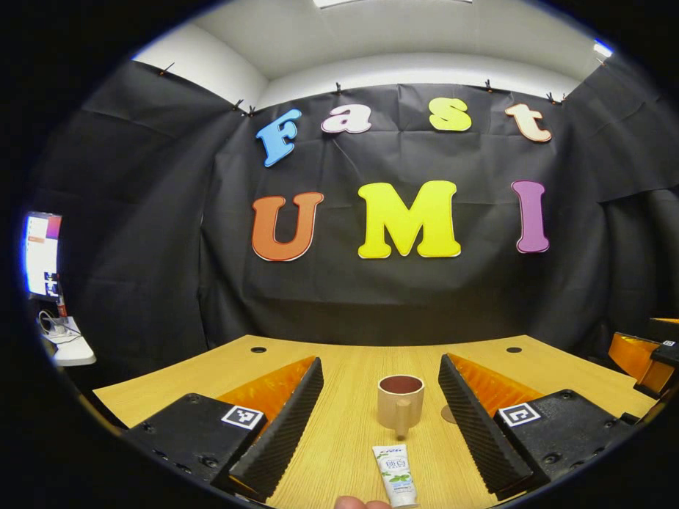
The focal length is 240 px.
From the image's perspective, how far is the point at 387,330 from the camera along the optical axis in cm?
74.1

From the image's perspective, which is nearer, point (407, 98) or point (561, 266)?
point (561, 266)

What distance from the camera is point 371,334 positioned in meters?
0.753

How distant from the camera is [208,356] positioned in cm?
54.6

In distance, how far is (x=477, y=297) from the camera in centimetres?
67.7

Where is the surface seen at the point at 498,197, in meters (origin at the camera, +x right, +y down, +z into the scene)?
(0.549, -0.241, 0.672)

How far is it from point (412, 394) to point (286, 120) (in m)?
1.191

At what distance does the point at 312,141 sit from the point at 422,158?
0.460 metres

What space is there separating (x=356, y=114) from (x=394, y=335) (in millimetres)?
1017

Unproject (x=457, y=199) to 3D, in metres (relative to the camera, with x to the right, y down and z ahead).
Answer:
(0.405, -0.227, 0.726)

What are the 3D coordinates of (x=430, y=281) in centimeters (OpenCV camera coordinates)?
(29.6, 9.9, 72.0)

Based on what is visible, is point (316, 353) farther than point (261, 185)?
No

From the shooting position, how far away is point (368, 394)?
0.394 m

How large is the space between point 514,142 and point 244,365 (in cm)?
129.8

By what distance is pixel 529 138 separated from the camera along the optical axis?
631 millimetres

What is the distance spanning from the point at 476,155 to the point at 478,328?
747 mm

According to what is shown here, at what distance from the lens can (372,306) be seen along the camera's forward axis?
75.9 cm

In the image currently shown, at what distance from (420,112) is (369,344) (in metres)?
1.060

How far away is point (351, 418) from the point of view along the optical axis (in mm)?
311

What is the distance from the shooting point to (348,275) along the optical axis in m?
0.790
